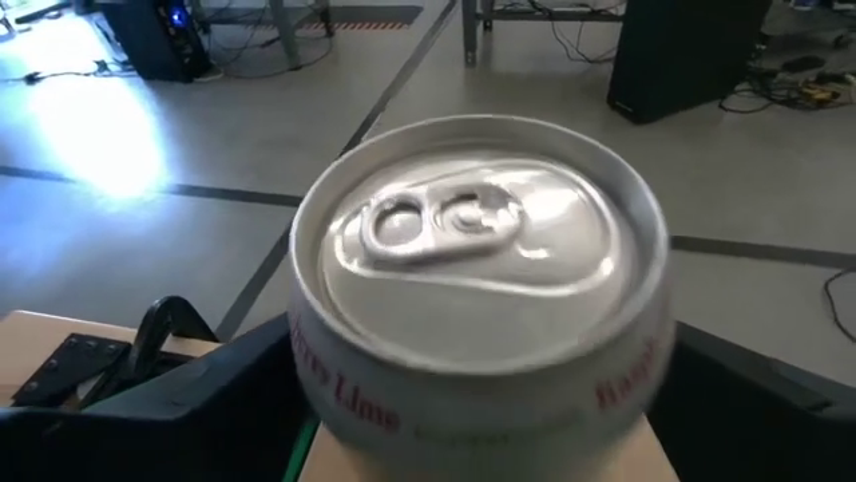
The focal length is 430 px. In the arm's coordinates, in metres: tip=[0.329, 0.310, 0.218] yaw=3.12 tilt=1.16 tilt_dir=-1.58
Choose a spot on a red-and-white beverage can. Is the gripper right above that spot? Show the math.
Red-and-white beverage can: at (476, 255)
Where the gripper would land: (472, 321)
Offset right in the image ≈ -0.002 m
Offset up in the image ≈ -0.014 m (as if seen from straight overhead; perspective puts the point's pixel above the landing spot)
Image right, in the arm's axes = (cos(yaw), sin(yaw)) = (cos(3.12), sin(3.12)) = (-1.000, 0.022)
Image up, in the arm's axes = (-sin(yaw), cos(yaw)) = (-0.022, -1.000)
Move = offset right × image right + offset up × image up = -0.002 × (-1.000, 0.022) + (-0.014) × (-0.022, -1.000) = (0.002, 0.014) m
Target = tip + move = (0.329, 0.310) + (0.002, 0.014) = (0.331, 0.324) m
Length of the move = √(0.002² + 0.014²) = 0.014 m
Lined up (within 0.02 m)? 0.014 < 0.02, so yes
